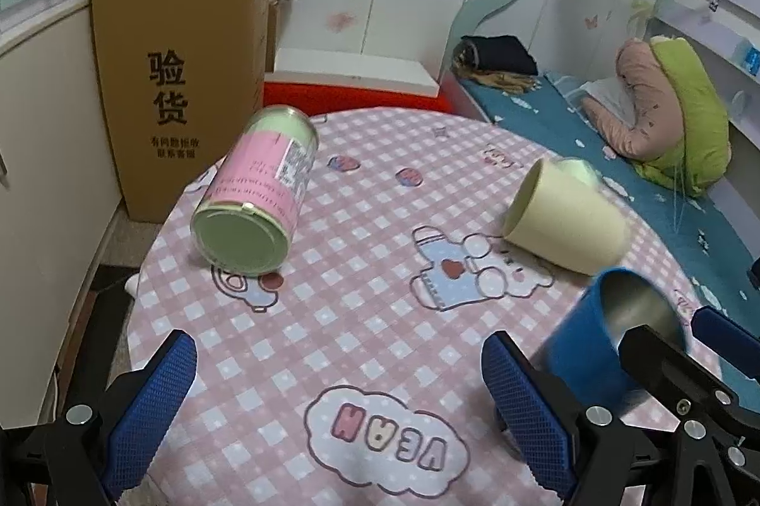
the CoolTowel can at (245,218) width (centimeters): 6
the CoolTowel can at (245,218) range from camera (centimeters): 23
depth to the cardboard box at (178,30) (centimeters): 81
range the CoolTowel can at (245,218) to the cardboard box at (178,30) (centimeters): 82
